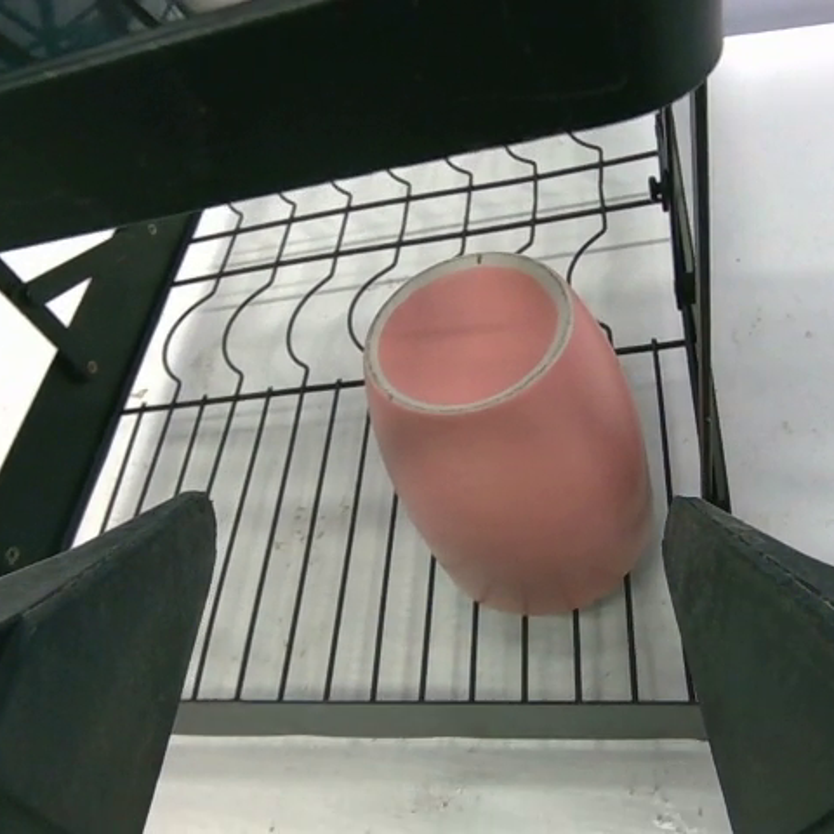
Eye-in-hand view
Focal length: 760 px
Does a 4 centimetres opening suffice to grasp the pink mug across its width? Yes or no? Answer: No
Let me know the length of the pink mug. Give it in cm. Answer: 11.9 centimetres
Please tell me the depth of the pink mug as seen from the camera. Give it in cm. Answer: 18.6 centimetres
